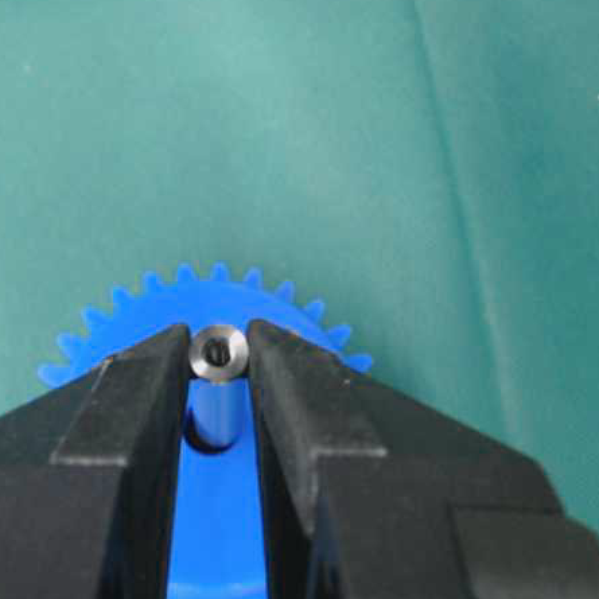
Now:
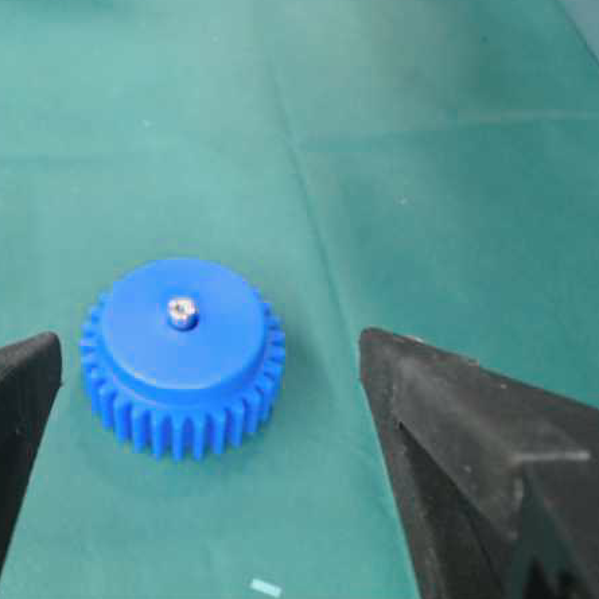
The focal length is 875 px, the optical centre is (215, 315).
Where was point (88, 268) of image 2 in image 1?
[30, 214]
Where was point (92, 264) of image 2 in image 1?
[37, 205]
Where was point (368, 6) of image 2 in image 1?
out of view
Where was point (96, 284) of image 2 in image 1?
[45, 251]
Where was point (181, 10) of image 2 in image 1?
out of view
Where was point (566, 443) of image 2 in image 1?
on the gripper
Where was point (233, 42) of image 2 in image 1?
out of view
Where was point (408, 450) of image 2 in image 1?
on the gripper
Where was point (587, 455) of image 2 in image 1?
on the gripper
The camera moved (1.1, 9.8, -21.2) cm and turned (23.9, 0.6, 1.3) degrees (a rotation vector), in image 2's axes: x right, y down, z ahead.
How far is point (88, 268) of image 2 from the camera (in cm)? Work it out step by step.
Same point in image 1: (30, 214)
Lens distortion: small
With the camera's turn undone = (30, 214) rotated by (-23.9, -0.6, -1.3) degrees = (14, 593)
Parallax in y = 593 − 268 = 325 px
Pixels from centre = 593 − 315 = 278 px
Depth = (focal length × move down − pixels from centre × move ahead) ÷ parallax = (875 × 9.8 − 278 × (-21.2)) ÷ 325 = (8575 − (-5893.6)) ÷ 325 = 14468.6 ÷ 325 = 44.5 cm
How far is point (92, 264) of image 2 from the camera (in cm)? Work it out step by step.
Same point in image 1: (37, 205)
Lens distortion: small
With the camera's turn undone = (37, 205) rotated by (-23.9, -0.6, -1.3) degrees = (22, 583)
Parallax in y = 583 − 264 = 319 px
Pixels from centre = 583 − 315 = 268 px
Depth = (focal length × move down − pixels from centre × move ahead) ÷ parallax = (875 × 9.8 − 268 × (-21.2)) ÷ 319 = (8575 − (-5681.6)) ÷ 319 = 14256.6 ÷ 319 = 44.7 cm
